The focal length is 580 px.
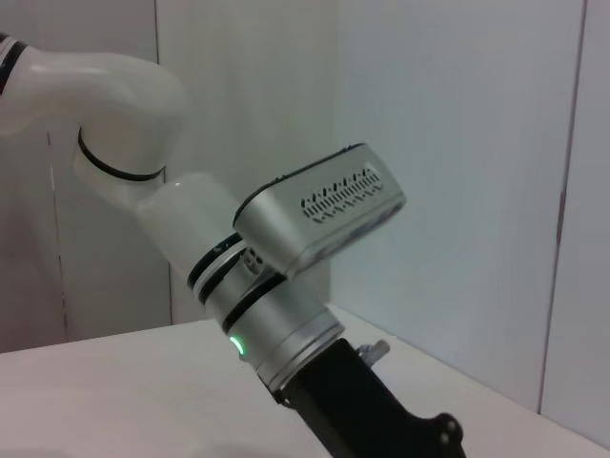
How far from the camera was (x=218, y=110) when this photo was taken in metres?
1.548

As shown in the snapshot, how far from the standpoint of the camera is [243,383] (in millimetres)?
613

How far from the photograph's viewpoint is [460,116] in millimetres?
634

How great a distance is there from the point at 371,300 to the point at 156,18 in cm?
137.3

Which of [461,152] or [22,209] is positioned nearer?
[461,152]

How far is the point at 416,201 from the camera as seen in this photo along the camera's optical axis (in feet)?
2.317

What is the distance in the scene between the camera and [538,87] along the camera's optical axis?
21.63 inches

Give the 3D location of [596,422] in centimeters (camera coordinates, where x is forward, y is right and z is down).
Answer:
(52.5, 25.7, 17.2)

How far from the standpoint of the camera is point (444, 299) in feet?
2.218

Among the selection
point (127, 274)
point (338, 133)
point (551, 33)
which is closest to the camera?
point (551, 33)

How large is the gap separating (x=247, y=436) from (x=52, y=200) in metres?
1.456

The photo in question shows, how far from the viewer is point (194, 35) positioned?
63.90 inches

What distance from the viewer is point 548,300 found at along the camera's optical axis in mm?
557

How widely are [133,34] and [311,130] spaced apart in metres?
0.812

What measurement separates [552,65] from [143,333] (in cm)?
55.6

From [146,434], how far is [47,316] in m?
1.505

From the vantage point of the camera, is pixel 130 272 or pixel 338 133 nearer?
pixel 338 133

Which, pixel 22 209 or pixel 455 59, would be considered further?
pixel 22 209

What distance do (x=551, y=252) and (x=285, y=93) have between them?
2.745 ft

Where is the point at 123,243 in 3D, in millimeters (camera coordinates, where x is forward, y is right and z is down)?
(1886, -610, 42)

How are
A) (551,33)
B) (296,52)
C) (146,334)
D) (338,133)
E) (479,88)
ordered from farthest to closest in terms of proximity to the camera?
1. (296,52)
2. (338,133)
3. (146,334)
4. (479,88)
5. (551,33)

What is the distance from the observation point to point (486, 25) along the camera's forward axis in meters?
0.595

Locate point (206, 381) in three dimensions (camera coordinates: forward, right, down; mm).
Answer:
(614, -111, 159)
